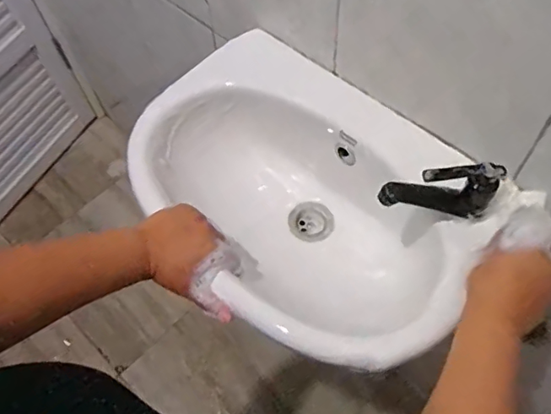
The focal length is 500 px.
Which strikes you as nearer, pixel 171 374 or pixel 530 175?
pixel 530 175

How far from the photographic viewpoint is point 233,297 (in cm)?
49.8

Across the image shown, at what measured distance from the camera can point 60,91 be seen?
5.059ft

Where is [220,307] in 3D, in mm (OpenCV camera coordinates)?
(-54, 99, 492)

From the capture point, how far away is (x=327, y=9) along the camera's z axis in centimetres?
57.4

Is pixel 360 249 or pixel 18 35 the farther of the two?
pixel 18 35

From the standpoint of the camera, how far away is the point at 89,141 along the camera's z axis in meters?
1.697

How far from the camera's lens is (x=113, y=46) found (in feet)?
4.920

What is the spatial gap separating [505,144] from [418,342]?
0.707 ft

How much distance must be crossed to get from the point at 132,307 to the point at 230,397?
331mm

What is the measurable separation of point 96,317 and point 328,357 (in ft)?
2.973

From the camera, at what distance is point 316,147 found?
664 millimetres

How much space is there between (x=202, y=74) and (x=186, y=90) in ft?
0.103

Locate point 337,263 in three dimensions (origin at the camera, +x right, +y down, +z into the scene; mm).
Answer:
(83, 74, 660)

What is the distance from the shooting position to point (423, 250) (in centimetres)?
60.3

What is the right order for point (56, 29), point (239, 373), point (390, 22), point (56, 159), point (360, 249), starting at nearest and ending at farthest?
1. point (390, 22)
2. point (360, 249)
3. point (239, 373)
4. point (56, 29)
5. point (56, 159)

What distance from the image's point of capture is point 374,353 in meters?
0.460

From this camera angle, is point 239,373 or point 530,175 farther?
point 239,373

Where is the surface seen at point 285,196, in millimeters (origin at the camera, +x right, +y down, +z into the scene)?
(14, -14, 688)

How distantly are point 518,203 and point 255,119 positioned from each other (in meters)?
0.340

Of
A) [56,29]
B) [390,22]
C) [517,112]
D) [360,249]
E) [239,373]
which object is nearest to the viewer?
[517,112]

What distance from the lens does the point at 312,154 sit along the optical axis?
2.191 feet

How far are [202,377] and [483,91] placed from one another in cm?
101.6
